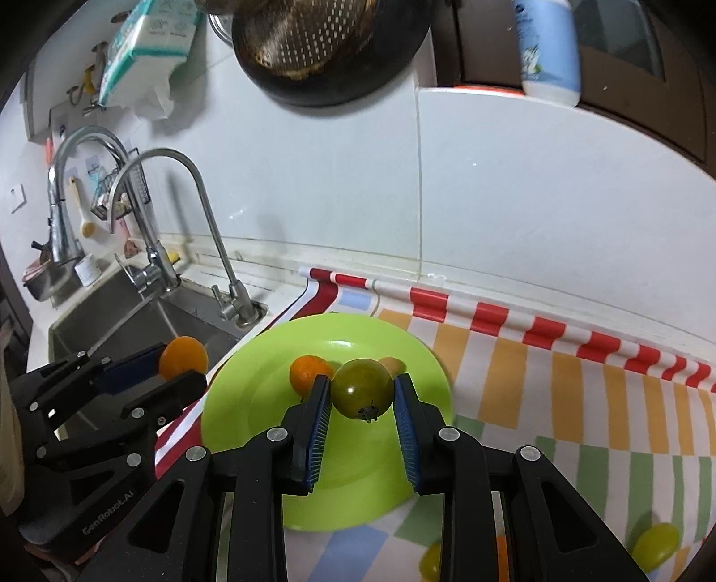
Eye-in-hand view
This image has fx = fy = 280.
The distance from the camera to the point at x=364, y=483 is 0.17 meters.
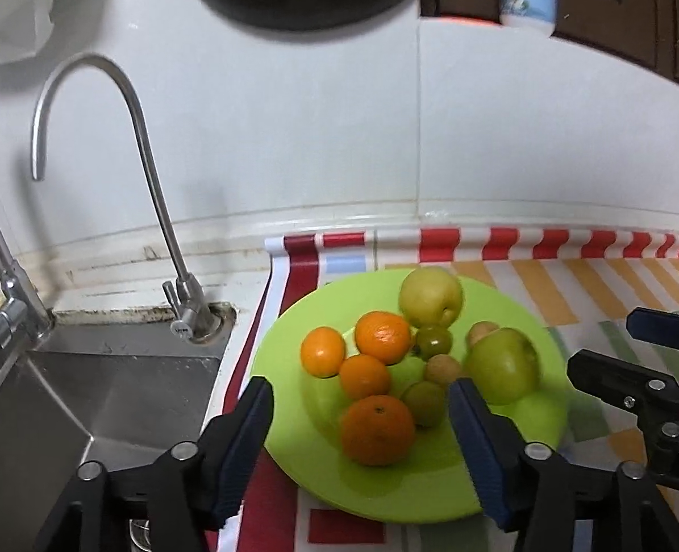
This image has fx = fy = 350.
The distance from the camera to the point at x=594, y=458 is 0.16 meters.
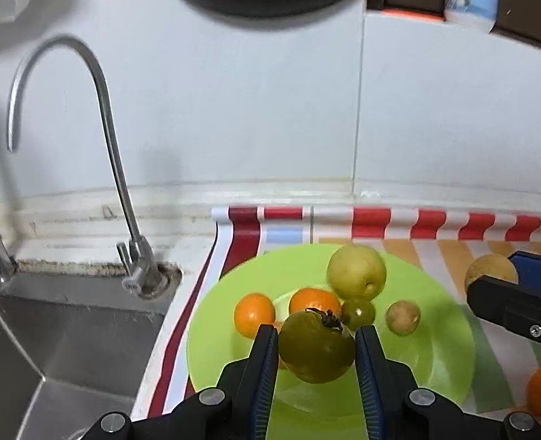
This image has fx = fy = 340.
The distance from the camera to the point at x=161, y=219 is 0.40 meters.
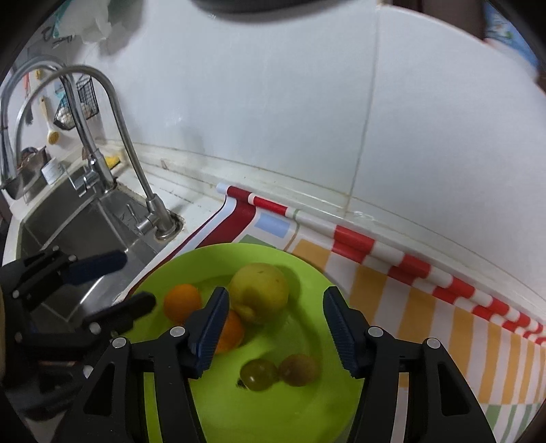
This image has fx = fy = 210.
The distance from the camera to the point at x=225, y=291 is 0.11 meters.
